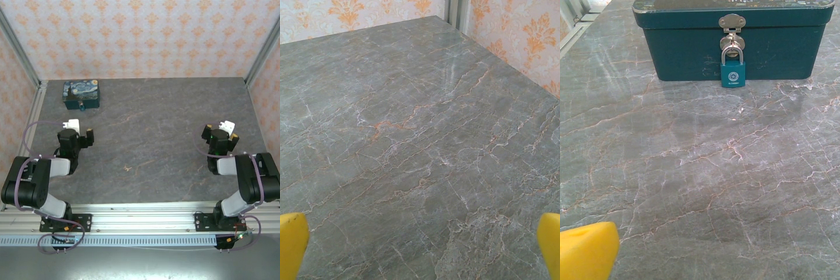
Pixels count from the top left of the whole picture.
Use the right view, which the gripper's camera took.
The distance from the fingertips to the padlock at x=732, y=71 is 6.7 inches.
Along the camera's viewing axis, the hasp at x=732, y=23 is 7.8 inches out.
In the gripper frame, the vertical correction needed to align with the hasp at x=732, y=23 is 3.0 inches up.
